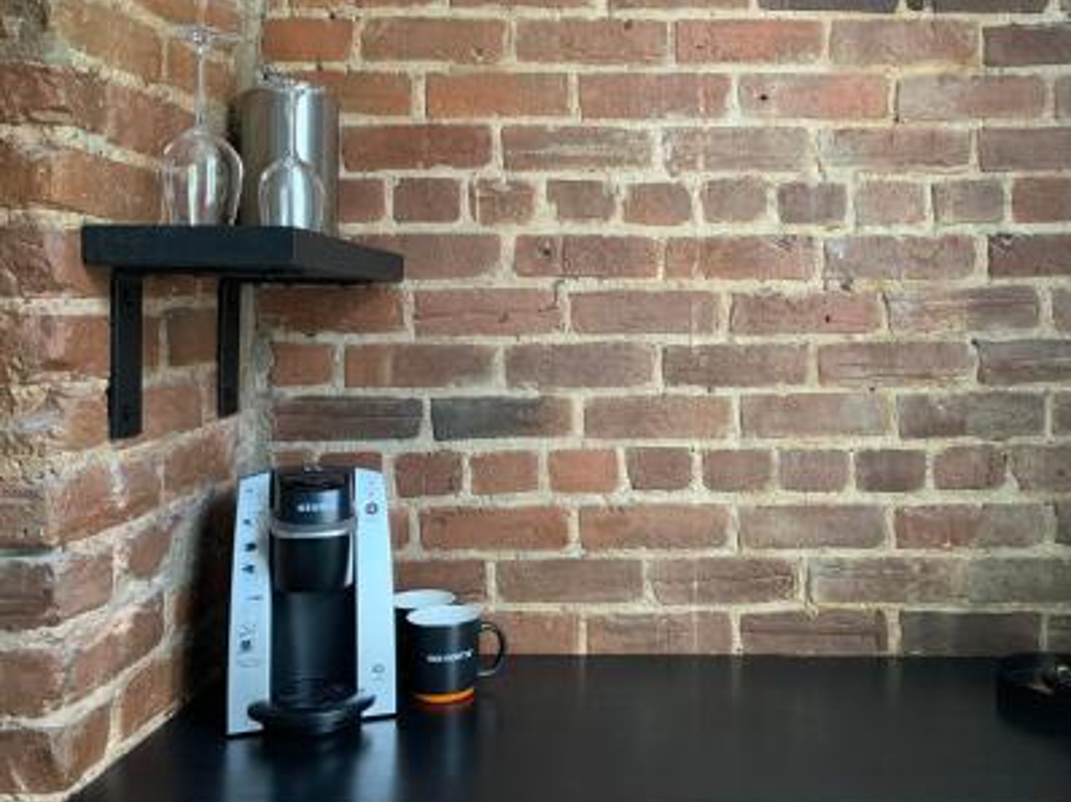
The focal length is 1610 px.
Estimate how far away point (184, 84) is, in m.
1.832
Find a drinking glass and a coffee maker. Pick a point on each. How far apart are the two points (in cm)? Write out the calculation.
Drinking glass: pixel (203, 154), depth ~ 174.9 cm
Coffee maker: pixel (310, 601), depth ~ 181.2 cm
Offset across the image ~ 50.6 cm
Depth offset = 181.2 - 174.9 = 6.3 cm
Straight-line distance = sqrt(offset across the image**2 + depth offset**2) = sqrt(50.6**2 + 6.3**2) = 51.0 cm
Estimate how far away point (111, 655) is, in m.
1.672
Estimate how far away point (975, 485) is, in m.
2.038
